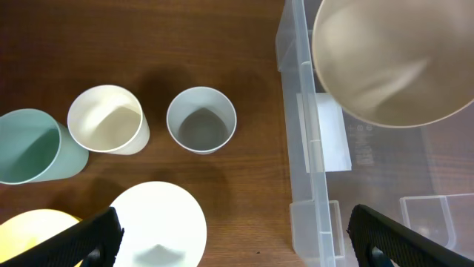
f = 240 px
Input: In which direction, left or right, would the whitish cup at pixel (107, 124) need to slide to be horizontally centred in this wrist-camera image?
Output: right
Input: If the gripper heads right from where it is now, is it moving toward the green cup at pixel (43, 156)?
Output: no
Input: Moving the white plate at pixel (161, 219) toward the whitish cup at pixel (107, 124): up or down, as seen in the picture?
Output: up
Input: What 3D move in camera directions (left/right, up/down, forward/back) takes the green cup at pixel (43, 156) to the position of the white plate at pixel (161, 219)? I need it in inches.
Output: 6.1 to the right / 3.2 down / 0.1 forward
